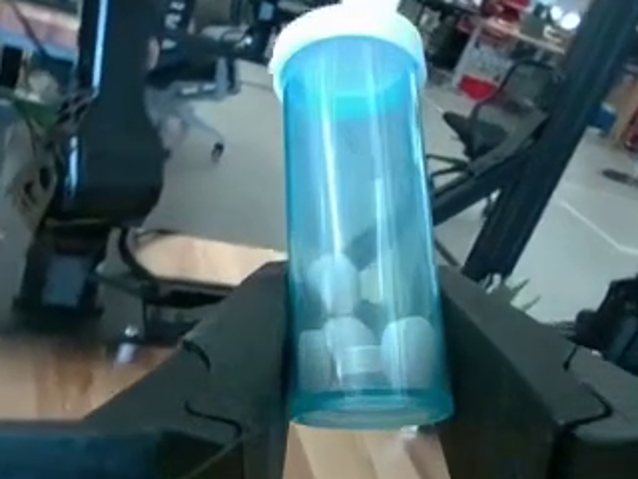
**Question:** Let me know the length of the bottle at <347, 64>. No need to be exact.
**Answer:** 68 millimeters end to end.

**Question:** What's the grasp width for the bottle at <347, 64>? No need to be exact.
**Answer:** I'd say 22 millimeters.

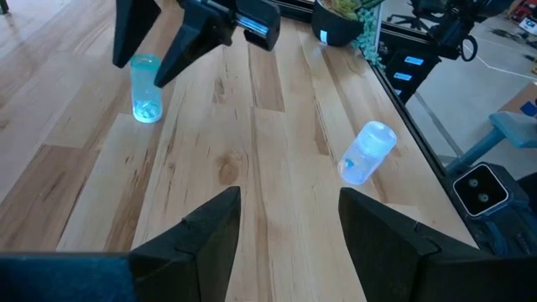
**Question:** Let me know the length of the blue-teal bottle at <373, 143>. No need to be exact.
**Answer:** 66 millimeters end to end.

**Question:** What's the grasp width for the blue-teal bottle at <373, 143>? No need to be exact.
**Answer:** I'd say 32 millimeters.

